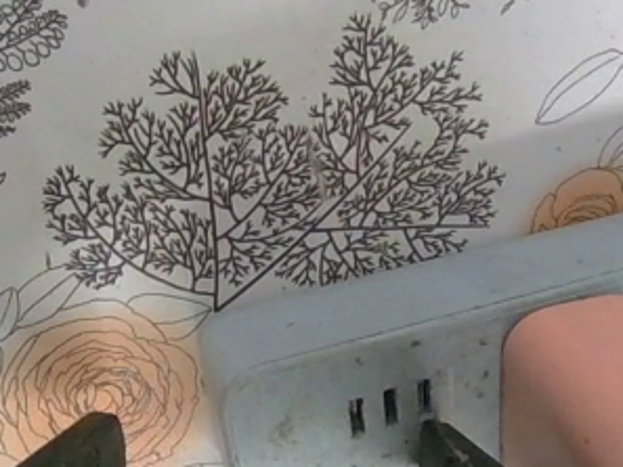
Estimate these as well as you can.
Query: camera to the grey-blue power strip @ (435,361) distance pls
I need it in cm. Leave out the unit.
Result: 14
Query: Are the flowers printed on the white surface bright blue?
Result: No, the printed flowers are a peach-orange colour.
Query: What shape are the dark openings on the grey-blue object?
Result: Narrow, upright rectangles
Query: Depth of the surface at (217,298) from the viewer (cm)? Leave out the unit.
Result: 16
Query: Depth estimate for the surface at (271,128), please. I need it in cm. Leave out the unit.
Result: 15
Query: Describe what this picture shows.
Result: A scuffed grey-blue object with three dark slots and a pink part lies on a white surface printed with orange flowers and dark branching foliage, with dark gripper tips at the bottom edge.
